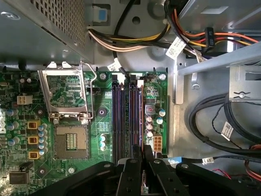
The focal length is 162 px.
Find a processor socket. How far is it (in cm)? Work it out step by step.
Location: (71, 141)
Opposite edges: (54, 142), (88, 142)
Size in the image = 88 - 54 = 34 px
True size ~ 4.1 cm
Depth = focal length * true size / size in the image = 162 * 4.1 / 34 = 19.5 cm
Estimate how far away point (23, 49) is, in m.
0.12
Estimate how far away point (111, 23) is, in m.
0.20
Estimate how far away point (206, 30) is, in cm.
17.2
